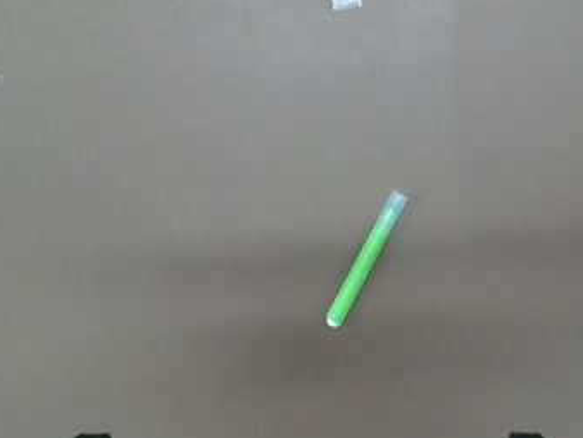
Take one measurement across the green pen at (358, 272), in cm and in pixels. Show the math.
True size ~ 13.3 cm
Endpoints: (330, 326), (400, 194)
Apparent size = sqrt((400 - 330)**2 + (326 - 194)**2) = 149 px
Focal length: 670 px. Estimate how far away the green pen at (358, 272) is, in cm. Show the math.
Depth = focal length * true size / apparent size = 670 * 13.3 / 149 = 59.8 cm
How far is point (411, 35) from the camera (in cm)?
56.2
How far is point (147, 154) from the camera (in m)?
0.576
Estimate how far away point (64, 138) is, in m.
0.575
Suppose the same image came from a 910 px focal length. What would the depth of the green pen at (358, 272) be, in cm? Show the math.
Depth = focal length * true size / apparent size = 910 * 13.3 / 149 = 81.2 cm
